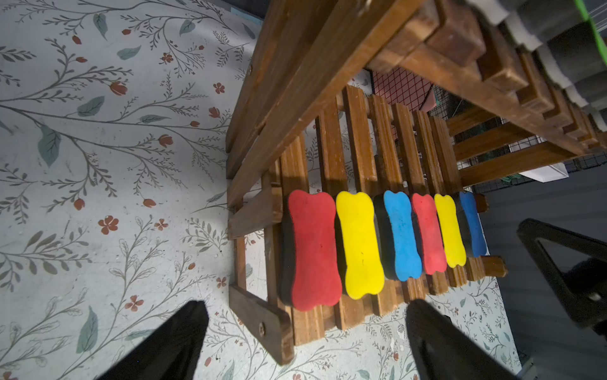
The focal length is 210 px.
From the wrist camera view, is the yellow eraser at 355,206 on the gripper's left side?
nope
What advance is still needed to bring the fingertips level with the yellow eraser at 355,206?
The along-axis distance from the fingertips to the yellow eraser at 355,206 works out to 0.077 metres.
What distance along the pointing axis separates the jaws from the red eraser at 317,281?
The red eraser at 317,281 lies ahead of the gripper tips, along the gripper axis, by 0.031 metres.
